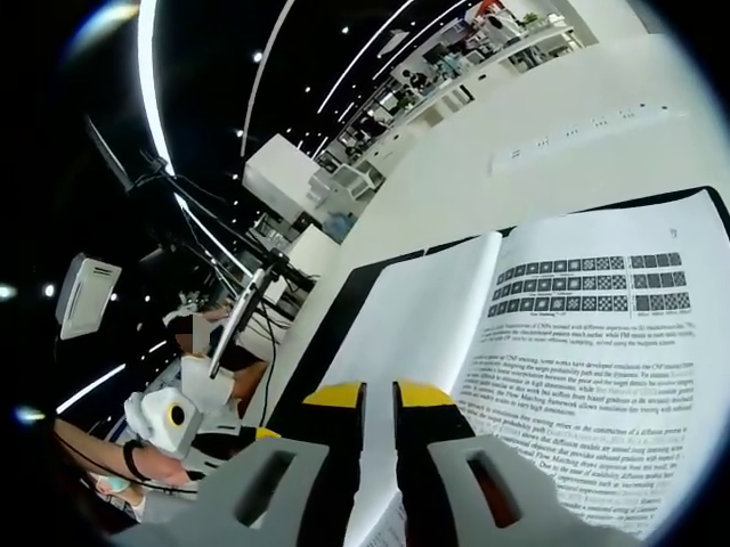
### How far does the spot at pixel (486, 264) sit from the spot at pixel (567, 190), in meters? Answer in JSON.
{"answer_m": 0.103}

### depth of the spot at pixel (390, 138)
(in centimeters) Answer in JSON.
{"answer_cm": 228.4}

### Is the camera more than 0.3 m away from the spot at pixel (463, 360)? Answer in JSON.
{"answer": false}

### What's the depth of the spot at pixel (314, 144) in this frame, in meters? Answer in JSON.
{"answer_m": 4.761}

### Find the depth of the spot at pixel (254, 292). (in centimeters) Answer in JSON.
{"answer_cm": 46.7}

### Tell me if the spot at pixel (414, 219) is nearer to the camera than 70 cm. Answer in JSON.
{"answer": true}

